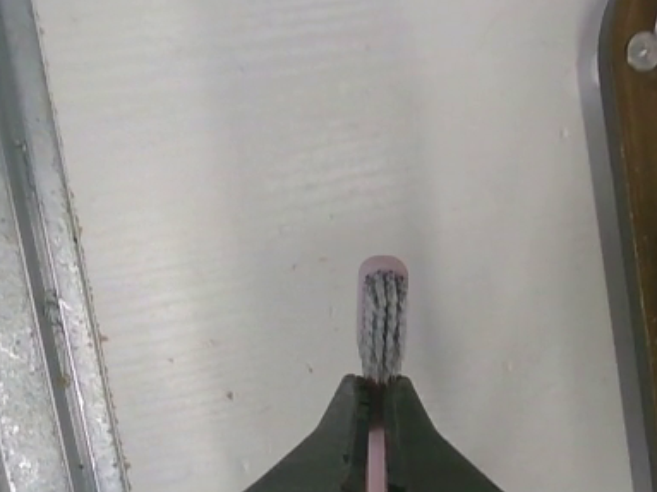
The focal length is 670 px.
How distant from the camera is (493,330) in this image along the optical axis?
0.227 meters

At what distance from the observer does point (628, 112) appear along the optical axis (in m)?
0.203

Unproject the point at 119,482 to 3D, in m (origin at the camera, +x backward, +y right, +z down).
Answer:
(-0.230, -0.073, 0.082)

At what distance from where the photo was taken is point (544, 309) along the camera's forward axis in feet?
0.742

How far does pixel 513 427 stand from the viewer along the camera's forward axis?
22.6 cm

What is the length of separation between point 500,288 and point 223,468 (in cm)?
11.4

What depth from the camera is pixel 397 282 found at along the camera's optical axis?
12.7cm

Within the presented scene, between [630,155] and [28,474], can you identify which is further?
[28,474]

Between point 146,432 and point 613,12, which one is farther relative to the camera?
point 146,432

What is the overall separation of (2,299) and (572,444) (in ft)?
0.664

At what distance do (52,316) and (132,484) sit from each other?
64 mm

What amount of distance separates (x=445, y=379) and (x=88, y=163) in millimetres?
140

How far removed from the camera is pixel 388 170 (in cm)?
22.8

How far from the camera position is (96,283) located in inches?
9.06

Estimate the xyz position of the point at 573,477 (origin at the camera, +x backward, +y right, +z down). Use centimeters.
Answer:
(-22.6, 8.8, 8.3)

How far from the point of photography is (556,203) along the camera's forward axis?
0.743 ft

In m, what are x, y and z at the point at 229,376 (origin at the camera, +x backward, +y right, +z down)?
(-0.229, -0.034, 0.045)

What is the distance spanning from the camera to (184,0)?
0.753 feet

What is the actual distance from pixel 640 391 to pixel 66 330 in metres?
0.193

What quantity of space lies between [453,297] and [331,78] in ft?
0.276
